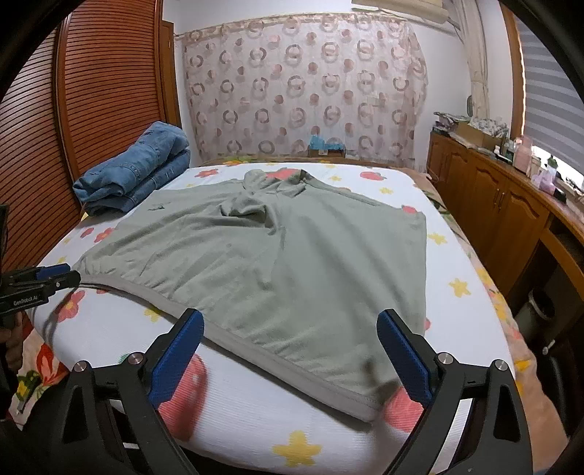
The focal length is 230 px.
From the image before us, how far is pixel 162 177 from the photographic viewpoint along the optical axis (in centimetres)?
45.0

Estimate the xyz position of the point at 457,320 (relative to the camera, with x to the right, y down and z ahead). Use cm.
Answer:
(11.8, 4.8, 12.6)

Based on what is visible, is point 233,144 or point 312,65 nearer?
point 312,65

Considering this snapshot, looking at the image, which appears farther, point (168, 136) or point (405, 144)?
point (405, 144)

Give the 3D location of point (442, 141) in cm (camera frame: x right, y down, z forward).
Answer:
(129.6, -93.9, 148.9)

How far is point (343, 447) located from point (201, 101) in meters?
2.492

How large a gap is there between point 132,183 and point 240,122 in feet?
6.277

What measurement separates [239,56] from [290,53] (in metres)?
0.467

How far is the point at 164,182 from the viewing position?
469 millimetres

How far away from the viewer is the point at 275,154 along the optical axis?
6.821ft

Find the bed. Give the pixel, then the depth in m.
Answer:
[256, 413], 0.097 m

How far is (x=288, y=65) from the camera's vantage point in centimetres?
153.9

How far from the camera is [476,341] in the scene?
110 mm

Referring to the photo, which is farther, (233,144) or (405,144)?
(233,144)

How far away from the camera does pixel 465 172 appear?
122.8 centimetres

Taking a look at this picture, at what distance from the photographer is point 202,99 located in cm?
179.3

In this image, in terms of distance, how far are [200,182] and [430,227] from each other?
45.5cm

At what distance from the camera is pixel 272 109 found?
1.814 m
